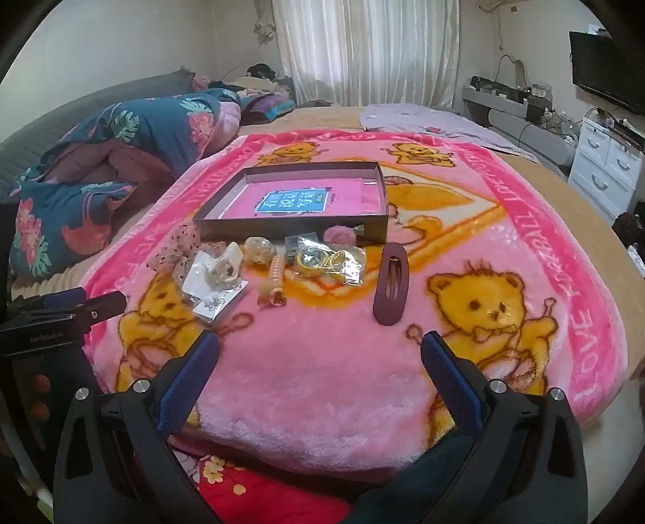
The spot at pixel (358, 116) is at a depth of 44.8 inches.
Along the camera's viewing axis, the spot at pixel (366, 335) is 8.8 inches out.
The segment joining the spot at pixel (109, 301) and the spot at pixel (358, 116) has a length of 52.8 inches.
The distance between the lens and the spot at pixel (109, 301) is 5.3 inches.
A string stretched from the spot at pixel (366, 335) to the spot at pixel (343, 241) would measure 5.0 inches.
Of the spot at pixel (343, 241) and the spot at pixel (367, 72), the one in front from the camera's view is the spot at pixel (343, 241).
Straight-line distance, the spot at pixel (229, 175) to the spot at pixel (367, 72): 97.1 inches.
